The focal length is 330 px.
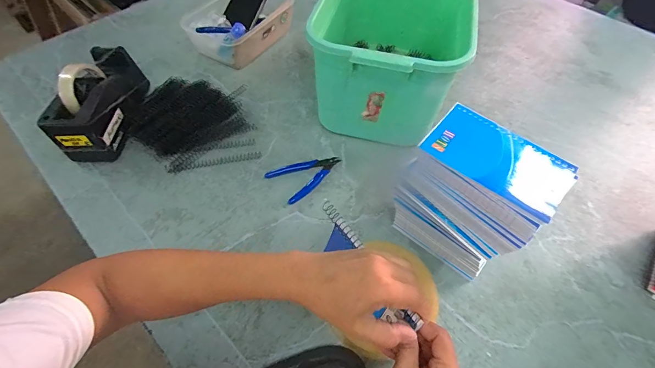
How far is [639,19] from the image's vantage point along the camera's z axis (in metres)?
1.324

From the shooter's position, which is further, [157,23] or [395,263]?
[157,23]

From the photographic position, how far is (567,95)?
674mm

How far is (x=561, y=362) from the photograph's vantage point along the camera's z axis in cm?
38.9

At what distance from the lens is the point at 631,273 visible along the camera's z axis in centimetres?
46.3

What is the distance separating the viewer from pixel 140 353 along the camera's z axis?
128.8cm

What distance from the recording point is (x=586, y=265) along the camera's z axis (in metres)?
0.465

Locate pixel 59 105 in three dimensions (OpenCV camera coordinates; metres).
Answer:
(-0.448, -0.132, 0.545)

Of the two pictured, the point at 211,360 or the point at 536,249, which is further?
the point at 536,249

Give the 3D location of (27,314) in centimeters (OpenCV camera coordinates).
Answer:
(-22.9, 10.0, 24.9)

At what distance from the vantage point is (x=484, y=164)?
31.8cm

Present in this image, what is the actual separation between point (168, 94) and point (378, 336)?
1.960 ft

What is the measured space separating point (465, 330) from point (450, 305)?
0.034 meters

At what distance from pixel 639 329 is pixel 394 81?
1.487ft

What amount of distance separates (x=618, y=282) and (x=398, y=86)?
1.343ft

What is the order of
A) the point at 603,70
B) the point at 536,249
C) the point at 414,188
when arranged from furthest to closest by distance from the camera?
1. the point at 603,70
2. the point at 536,249
3. the point at 414,188

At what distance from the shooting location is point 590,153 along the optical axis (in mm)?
588

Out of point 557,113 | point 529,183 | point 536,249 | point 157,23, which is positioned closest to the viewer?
point 529,183

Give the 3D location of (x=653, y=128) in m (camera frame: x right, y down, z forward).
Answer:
(0.618, -0.105, 0.619)

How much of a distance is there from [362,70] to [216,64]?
419 millimetres

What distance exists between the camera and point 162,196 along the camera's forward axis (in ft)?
1.765

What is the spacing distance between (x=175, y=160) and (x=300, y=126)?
0.228m

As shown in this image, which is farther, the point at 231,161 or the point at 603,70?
the point at 603,70
